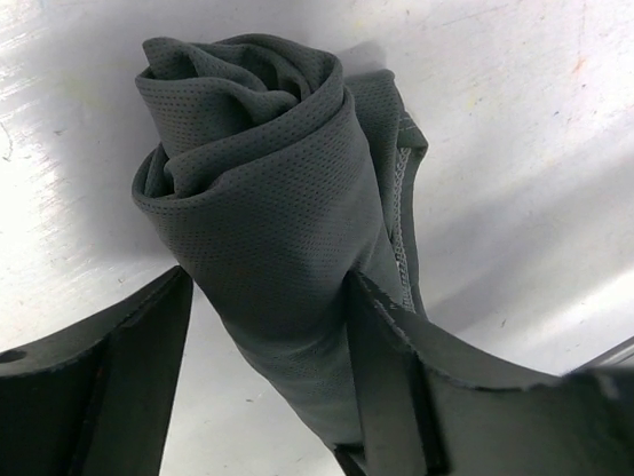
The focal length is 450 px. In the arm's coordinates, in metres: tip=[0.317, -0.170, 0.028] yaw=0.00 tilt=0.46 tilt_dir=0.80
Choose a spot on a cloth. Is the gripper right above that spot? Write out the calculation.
Cloth: pixel (272, 184)
Going straight down, the gripper lands at: (267, 278)
Gap right in the image ≈ -0.006 m
Gap up in the image ≈ 0.048 m
Image right, in the arm's axes = (cos(yaw), sin(yaw)) = (cos(0.00), sin(0.00)) = (1.000, 0.000)
Image up, in the arm's axes = (-sin(yaw), cos(yaw)) = (0.000, 1.000)
Move = gap right × image right + gap up × image up = -0.006 × (1.000, 0.000) + 0.048 × (0.000, 1.000) = (-0.006, 0.048) m
Goal = tip + move = (0.317, -0.170) + (-0.006, 0.048) = (0.311, -0.122) m
Distance to move = √((-0.006)² + 0.048²) = 0.048 m
Lined up (within 0.02 m)? 0.048 ≥ 0.02, so no
